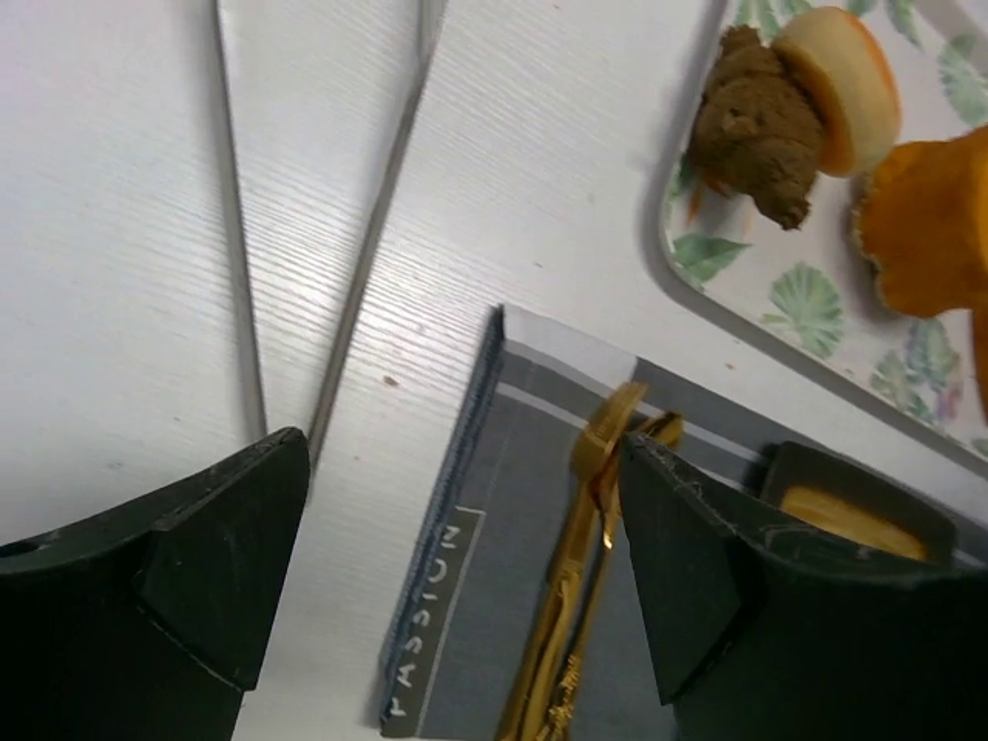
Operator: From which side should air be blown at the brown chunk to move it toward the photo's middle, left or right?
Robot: Right
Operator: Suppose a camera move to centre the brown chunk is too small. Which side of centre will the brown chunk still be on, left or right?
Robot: Right
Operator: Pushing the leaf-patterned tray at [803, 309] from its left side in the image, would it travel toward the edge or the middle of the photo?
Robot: The edge
